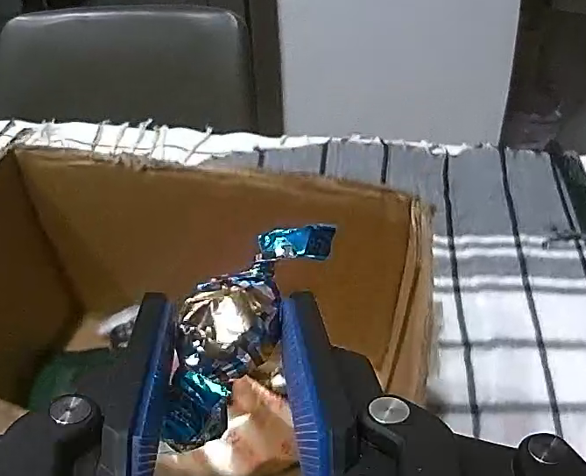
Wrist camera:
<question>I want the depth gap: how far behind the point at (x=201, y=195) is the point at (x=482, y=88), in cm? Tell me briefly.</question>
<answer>It's 102.3 cm farther away.</answer>
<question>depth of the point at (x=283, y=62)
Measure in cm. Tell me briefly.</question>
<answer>133.4 cm.</answer>
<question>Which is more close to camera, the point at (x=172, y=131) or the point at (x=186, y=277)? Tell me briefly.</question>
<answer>The point at (x=186, y=277) is closer.</answer>
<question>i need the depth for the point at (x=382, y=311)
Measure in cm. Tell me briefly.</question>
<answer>Roughly 30.0 cm from the viewpoint.</answer>
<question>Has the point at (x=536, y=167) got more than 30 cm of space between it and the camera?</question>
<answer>yes</answer>
